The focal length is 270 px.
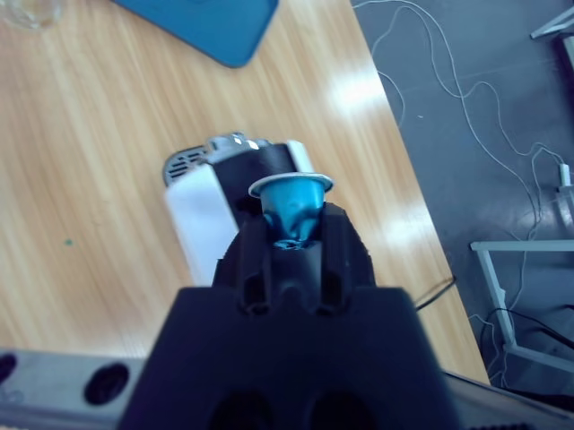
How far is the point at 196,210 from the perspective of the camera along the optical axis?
0.151m

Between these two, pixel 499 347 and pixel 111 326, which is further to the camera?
pixel 499 347

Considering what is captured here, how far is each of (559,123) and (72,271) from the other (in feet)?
10.835

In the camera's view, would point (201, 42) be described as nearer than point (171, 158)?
No

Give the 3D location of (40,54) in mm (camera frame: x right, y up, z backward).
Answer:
(-293, 201, -294)

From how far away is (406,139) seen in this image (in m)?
1.526

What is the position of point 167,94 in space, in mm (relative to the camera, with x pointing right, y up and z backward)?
(-164, 172, -344)

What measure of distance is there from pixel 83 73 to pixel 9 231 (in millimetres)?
198

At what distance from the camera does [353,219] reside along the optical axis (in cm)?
43.5

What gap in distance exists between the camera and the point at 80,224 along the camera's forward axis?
0.296 meters

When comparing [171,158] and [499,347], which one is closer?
[171,158]

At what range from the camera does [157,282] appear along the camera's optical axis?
0.320m

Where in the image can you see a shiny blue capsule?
(291, 202)

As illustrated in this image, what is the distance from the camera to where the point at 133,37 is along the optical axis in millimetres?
334

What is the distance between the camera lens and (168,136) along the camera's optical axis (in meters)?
0.340

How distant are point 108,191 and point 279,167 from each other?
25.7cm

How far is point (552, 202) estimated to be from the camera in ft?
6.770

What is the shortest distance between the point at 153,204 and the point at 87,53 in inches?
7.82
